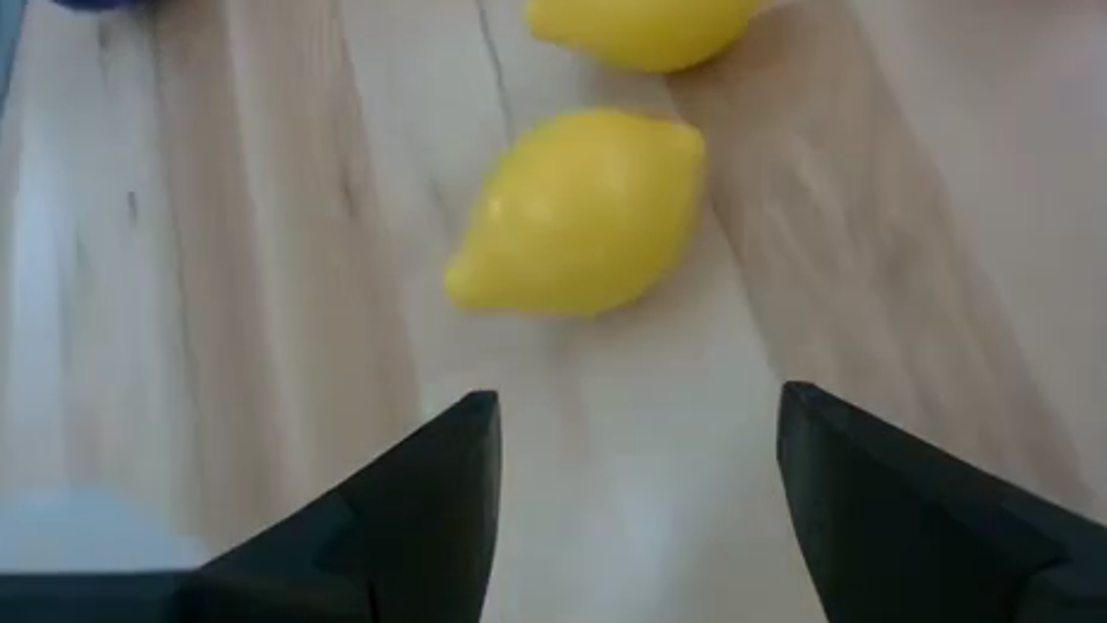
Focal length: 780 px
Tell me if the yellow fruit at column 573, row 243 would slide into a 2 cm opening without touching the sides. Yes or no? no
